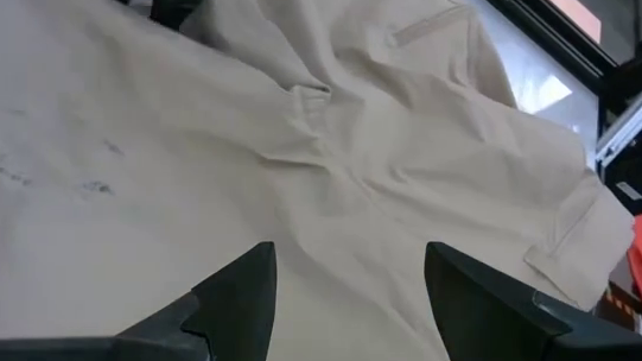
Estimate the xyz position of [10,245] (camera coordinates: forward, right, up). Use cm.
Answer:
(18.8, -15.7, -3.3)

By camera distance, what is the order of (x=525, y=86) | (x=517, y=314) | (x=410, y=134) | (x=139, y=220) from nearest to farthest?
(x=517, y=314)
(x=139, y=220)
(x=410, y=134)
(x=525, y=86)

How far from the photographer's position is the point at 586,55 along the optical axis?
52.4 centimetres

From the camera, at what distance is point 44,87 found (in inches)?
8.85

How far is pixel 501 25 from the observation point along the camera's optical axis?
488 millimetres

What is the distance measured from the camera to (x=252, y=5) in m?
0.262

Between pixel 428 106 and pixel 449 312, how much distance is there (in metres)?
0.256

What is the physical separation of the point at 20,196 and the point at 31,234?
22mm

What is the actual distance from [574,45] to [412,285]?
0.450 meters

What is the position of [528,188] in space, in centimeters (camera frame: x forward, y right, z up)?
(32.6, 17.6, -0.7)

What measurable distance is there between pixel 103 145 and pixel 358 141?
169 mm

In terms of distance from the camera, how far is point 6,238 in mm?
189

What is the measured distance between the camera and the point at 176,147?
0.241m

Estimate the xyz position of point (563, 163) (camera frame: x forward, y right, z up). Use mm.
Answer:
(327, 205, 14)

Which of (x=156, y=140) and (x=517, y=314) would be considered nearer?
(x=517, y=314)

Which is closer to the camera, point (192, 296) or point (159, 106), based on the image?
point (192, 296)

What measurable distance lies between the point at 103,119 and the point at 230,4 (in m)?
0.109

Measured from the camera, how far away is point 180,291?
21.3cm

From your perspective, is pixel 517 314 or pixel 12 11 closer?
pixel 517 314

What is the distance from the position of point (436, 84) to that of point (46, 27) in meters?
0.278

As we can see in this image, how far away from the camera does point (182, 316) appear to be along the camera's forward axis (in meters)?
0.064

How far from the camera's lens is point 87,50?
23.9 cm

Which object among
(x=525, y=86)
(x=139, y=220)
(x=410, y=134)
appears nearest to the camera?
(x=139, y=220)
